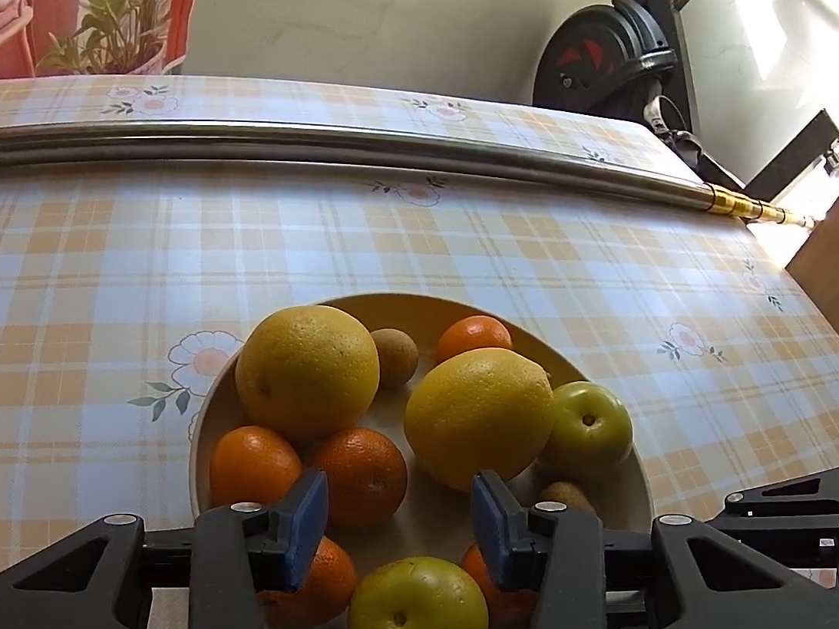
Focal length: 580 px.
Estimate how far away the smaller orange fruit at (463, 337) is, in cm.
27.0
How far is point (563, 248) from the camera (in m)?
0.382
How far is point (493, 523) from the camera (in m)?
0.114
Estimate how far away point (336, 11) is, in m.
1.258
